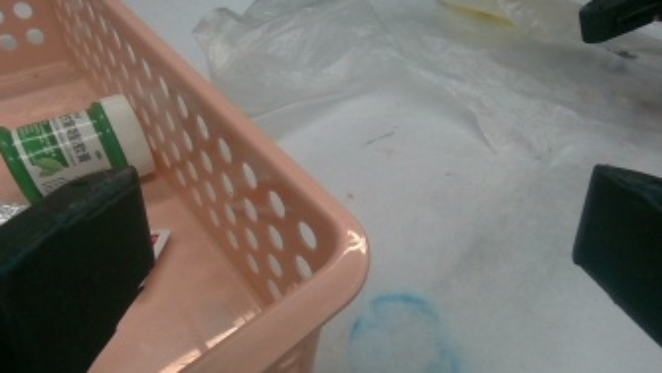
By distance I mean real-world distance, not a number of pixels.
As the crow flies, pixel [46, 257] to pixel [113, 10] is 16 centimetres.
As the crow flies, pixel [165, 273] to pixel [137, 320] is 2 centimetres.
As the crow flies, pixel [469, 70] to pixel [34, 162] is 28 centimetres.
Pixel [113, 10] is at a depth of 18 centimetres.
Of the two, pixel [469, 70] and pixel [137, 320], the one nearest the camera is pixel [137, 320].
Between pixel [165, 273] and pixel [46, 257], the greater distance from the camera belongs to pixel [165, 273].
